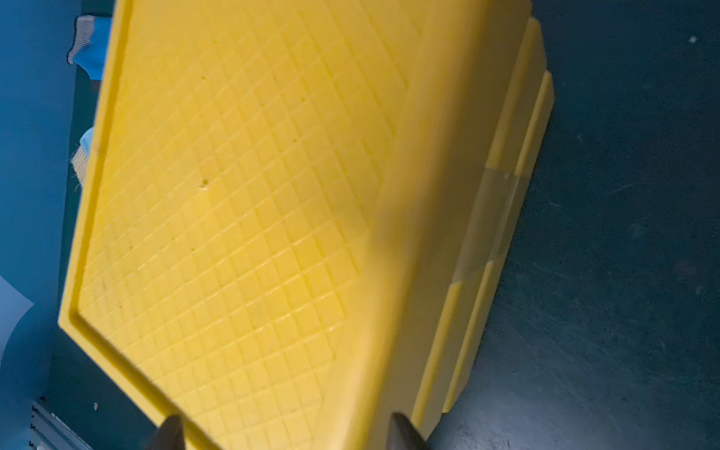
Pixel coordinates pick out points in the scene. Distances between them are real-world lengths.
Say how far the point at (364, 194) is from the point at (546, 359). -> 23.8 cm.
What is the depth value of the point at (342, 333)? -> 13.4 cm.
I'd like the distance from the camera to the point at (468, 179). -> 15.7 cm.
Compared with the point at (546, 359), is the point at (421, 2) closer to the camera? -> Yes.
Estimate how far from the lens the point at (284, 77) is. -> 14.8 cm.
